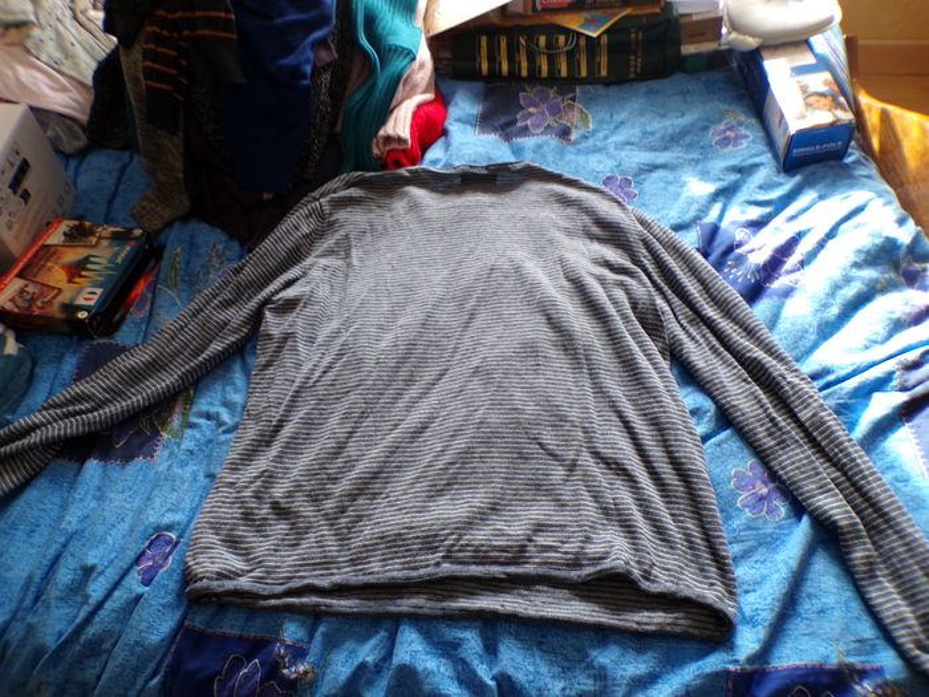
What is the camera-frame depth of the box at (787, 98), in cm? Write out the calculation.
Edges: (776, 46), (825, 161)
Actual span across the view ≈ 20.1 cm
Span in the image = √((825 - 776)² + (161 - 46)²) = 125 px
Focal length ≈ 640 px
Depth = focal length · actual span / span in the image = 640 · 20.1 / 125 = 102.9 cm
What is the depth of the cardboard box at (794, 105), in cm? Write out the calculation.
Edges: (776, 46), (827, 160)
Actual span across the view ≈ 20.1 cm
Span in the image = √((827 - 776)² + (160 - 46)²) = 125 px
Depth = focal length · actual span / span in the image = 640 · 20.1 / 125 = 102.9 cm
